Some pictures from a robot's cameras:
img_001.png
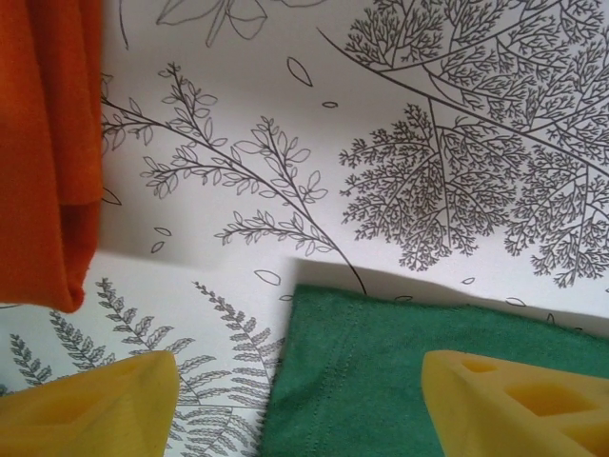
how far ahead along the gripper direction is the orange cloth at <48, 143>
Approx. 1.2 cm
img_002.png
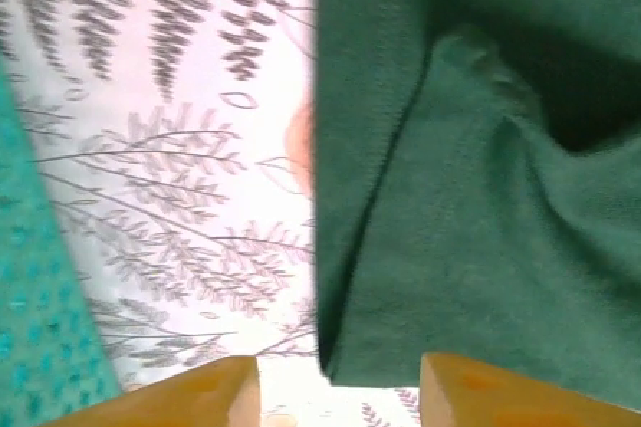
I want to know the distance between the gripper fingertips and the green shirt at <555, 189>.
Approx. 9.6 cm
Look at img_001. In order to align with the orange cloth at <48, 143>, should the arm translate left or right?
Left
